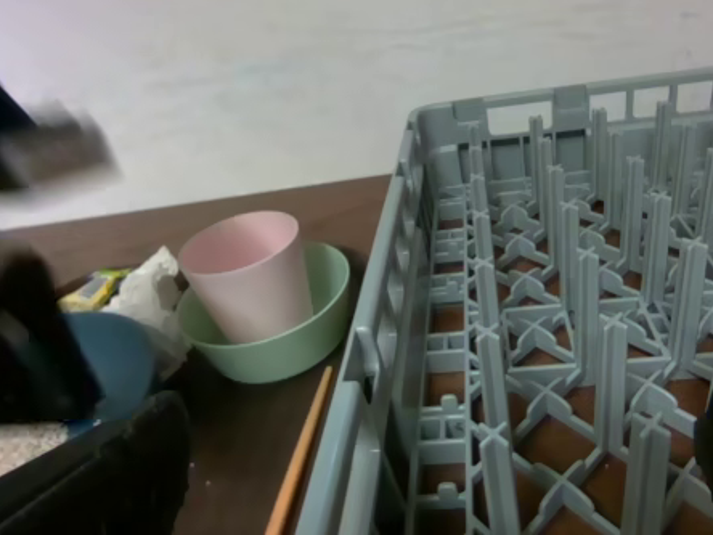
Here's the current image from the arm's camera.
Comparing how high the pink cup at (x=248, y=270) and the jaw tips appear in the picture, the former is higher.
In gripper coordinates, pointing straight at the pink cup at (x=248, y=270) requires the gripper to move down.
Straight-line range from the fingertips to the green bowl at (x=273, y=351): 241 millimeters.
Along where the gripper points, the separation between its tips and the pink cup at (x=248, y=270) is 191 millimeters.
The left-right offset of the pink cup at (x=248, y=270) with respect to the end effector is 108 millimeters left.
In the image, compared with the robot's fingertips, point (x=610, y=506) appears lower.
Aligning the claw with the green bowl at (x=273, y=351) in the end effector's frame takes 98 millimeters left and 118 millimeters down.
